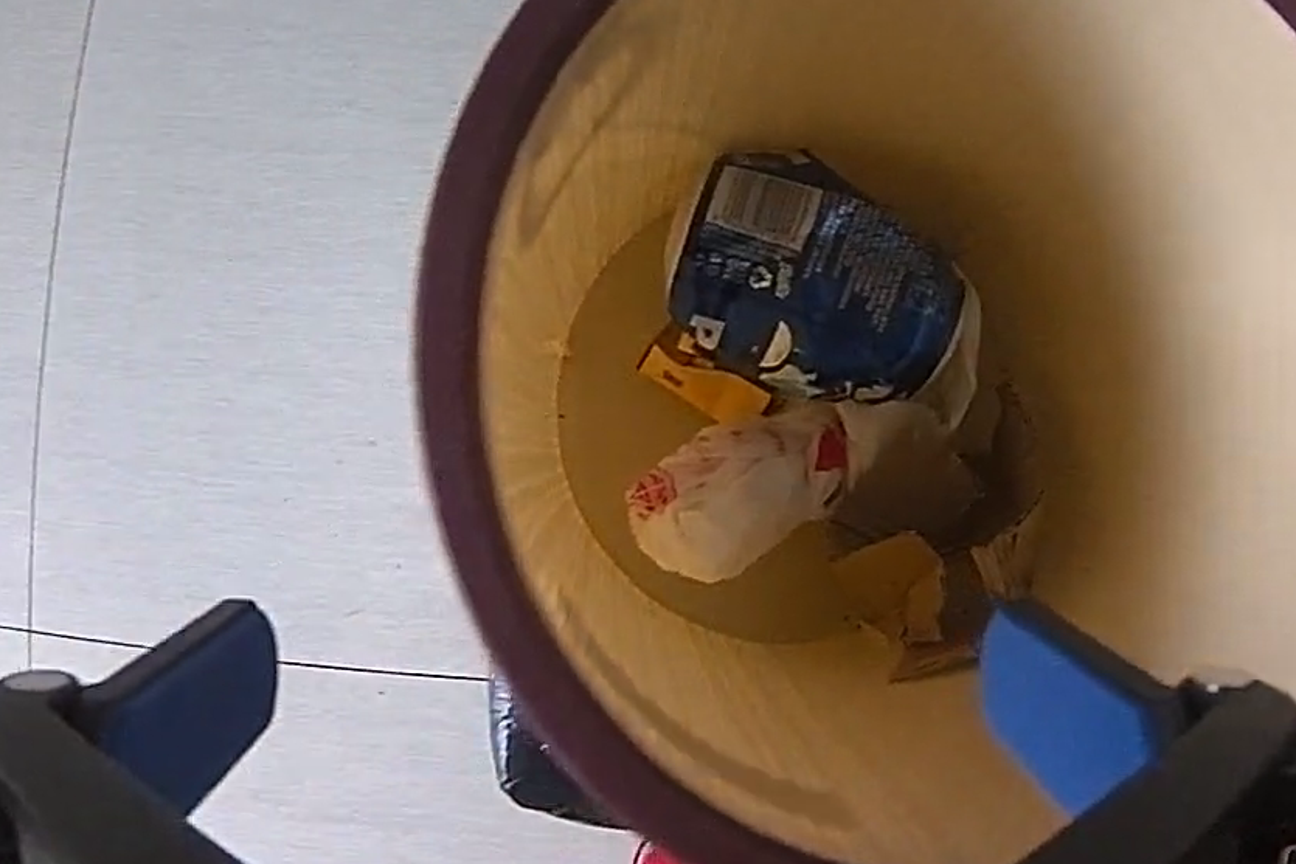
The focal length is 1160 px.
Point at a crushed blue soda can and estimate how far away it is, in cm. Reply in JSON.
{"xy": [800, 283], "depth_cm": 40.4}
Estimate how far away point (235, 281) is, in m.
0.702
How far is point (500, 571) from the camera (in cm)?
21.3
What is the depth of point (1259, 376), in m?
0.300
